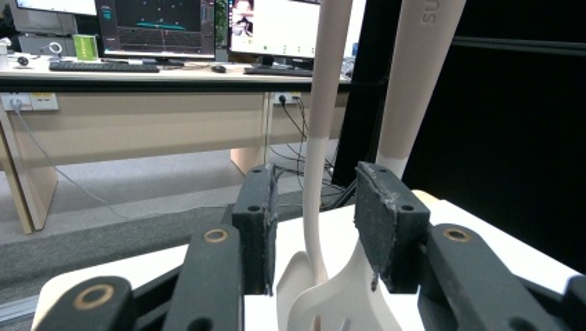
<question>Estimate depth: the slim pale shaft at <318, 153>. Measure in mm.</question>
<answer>186</answer>
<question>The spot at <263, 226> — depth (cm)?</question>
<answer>7.8</answer>
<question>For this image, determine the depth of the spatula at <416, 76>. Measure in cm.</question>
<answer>12.7</answer>
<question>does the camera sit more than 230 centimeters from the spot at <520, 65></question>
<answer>no</answer>
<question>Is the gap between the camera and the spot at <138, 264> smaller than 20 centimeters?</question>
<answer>no</answer>
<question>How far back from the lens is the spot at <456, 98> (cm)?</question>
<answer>131.6</answer>
